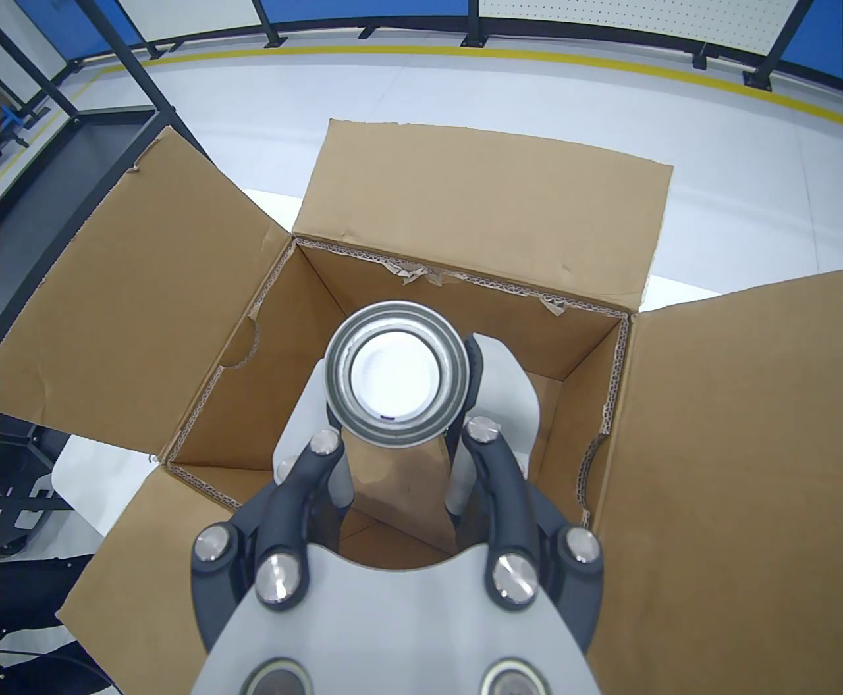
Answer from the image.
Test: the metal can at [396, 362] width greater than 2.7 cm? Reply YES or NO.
YES
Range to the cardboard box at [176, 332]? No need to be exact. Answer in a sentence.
It's 24 cm away.
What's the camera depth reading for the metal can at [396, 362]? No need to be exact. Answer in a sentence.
It's 9 cm away.
